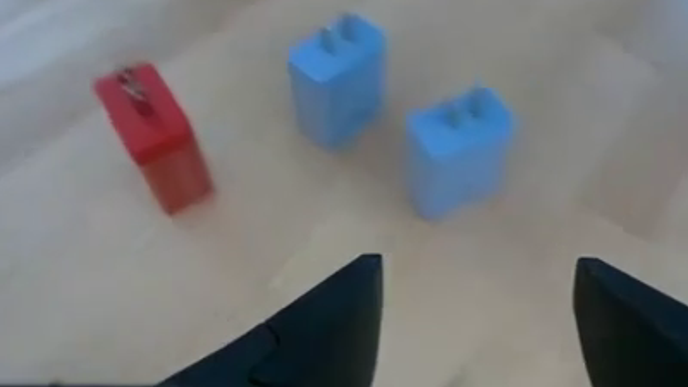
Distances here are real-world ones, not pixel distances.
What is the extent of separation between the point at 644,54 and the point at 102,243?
0.339 m

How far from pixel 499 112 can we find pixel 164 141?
0.147 metres

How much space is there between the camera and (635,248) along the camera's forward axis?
0.889 feet

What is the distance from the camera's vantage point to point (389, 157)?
30.3 centimetres

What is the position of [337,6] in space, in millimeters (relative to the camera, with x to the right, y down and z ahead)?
(-3, -124, 368)

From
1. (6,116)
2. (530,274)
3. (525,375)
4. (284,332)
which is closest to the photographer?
(284,332)

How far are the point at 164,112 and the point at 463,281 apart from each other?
0.155m

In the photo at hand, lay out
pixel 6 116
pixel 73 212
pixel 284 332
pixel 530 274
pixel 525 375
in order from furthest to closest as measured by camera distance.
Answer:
1. pixel 6 116
2. pixel 73 212
3. pixel 530 274
4. pixel 525 375
5. pixel 284 332

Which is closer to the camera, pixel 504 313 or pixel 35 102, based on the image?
pixel 504 313

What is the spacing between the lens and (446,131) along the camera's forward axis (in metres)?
0.244

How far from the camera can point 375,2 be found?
37.0 centimetres

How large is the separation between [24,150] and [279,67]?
13.8 cm

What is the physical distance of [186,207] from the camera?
289 mm

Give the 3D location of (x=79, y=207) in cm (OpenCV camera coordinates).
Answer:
(-12.7, 0.6, 29.1)

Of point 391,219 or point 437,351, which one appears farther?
point 391,219

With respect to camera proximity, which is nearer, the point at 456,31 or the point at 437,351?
the point at 437,351

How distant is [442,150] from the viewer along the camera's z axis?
0.785ft

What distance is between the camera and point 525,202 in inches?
11.29

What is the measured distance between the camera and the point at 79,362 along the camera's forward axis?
0.251 m

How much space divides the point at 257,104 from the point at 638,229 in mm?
221

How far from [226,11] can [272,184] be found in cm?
13.7

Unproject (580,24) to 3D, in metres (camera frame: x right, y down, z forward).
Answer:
(0.161, -0.116, 0.359)

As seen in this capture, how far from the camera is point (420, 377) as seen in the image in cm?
24.2
